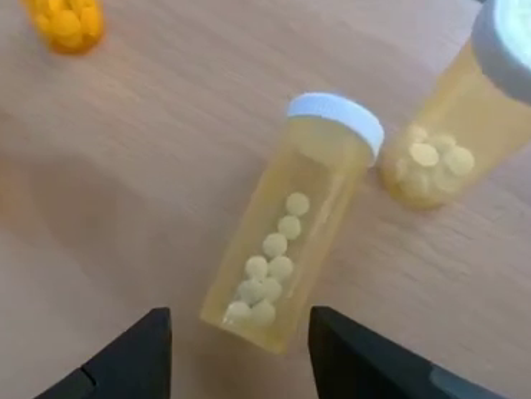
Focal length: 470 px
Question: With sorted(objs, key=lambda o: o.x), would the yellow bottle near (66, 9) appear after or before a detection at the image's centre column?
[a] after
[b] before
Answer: [b]

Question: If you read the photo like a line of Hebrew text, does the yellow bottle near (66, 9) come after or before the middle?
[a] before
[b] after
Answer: [b]

